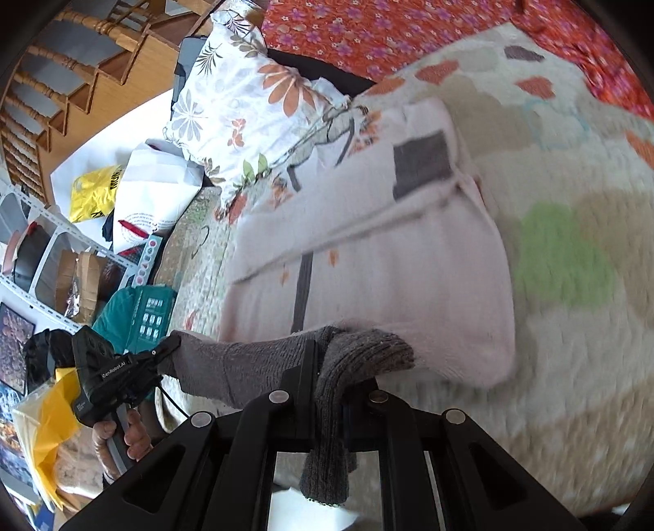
Locate any sweater and estimate the distance from the camera (centimetres).
(388,253), 22.9 centimetres
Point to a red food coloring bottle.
I don't see any red food coloring bottle in this image.
